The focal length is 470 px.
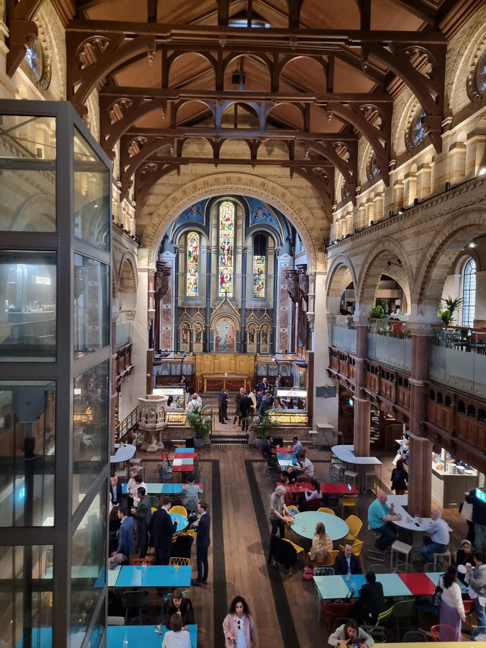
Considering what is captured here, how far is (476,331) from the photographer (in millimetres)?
7691

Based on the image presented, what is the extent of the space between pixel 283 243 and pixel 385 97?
51.2 ft

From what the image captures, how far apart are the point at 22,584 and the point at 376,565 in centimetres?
576

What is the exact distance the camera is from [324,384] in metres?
17.4

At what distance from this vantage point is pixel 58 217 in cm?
281

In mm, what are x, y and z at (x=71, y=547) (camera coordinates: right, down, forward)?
(-1078, 1405, 2965)

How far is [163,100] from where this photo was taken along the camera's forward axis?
1048cm

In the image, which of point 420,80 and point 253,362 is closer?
point 420,80

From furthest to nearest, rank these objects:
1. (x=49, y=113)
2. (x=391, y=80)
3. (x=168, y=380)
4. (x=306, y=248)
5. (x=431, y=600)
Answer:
(x=168, y=380)
(x=306, y=248)
(x=391, y=80)
(x=431, y=600)
(x=49, y=113)

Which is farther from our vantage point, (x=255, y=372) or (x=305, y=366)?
(x=255, y=372)

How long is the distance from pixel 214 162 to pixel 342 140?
409cm

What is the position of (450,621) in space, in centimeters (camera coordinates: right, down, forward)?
(255, 364, 578)

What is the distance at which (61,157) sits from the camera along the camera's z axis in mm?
2795

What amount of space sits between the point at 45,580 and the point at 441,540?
703 centimetres

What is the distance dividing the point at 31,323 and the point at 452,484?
1116 centimetres

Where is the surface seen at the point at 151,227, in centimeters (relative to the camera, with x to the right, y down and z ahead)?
(-328, -349, 1694)

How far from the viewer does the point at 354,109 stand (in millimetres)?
11281

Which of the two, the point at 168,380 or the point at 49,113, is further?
the point at 168,380

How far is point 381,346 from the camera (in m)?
12.0

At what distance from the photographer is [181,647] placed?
486 cm

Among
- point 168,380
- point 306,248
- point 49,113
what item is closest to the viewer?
point 49,113

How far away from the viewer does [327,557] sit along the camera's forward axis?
7938 millimetres

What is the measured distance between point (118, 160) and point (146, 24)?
19.7ft
